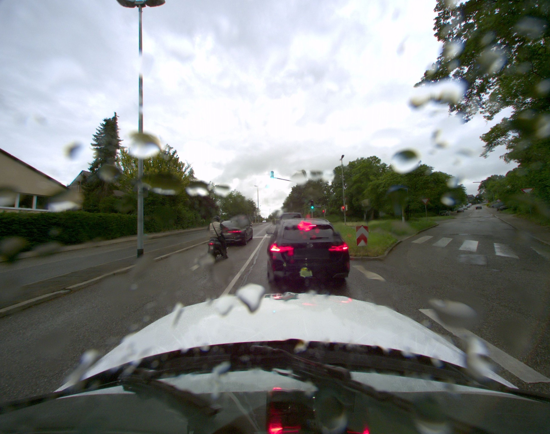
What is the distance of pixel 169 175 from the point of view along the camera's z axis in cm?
2592

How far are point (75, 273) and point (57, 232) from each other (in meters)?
11.6

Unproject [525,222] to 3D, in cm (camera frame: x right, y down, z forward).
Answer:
(2096, 58, 1749)

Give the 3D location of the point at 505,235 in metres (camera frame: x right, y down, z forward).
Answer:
(13.04, 1.09, 11.84)

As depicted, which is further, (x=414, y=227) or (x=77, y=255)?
(x=414, y=227)

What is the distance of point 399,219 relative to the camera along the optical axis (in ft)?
64.5

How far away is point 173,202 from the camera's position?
28909 mm

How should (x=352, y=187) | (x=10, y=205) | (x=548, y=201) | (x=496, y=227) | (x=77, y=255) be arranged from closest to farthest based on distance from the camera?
(x=77, y=255)
(x=548, y=201)
(x=496, y=227)
(x=10, y=205)
(x=352, y=187)

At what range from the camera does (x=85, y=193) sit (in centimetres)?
2549

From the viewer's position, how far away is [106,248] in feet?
41.7

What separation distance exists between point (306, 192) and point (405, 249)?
2057 inches

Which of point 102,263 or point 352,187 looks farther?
point 352,187

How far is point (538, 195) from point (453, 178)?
45.9 meters

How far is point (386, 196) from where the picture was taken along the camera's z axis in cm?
1812

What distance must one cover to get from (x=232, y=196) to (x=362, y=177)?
51.9 m

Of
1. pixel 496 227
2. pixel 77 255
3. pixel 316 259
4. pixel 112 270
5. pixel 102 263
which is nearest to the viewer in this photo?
pixel 316 259

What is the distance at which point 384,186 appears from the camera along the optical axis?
1802cm

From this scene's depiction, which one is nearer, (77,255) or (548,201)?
(77,255)

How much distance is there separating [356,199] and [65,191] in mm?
44706

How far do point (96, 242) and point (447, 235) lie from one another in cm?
2444

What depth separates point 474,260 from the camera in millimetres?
6350

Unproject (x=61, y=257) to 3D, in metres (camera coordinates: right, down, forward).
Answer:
(-10.54, 2.00, 9.99)

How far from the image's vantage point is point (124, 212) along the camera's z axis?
2230 centimetres
